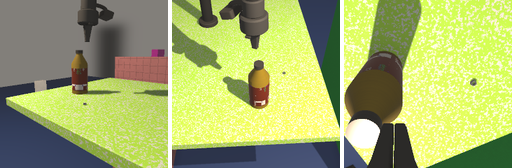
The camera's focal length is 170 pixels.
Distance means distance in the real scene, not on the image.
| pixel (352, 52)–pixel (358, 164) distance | 136.7 centimeters |
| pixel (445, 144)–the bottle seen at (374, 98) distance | 26.9 centimeters |
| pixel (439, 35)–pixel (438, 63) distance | 4.9 centimeters |
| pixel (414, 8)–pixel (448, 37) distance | 7.7 centimeters |
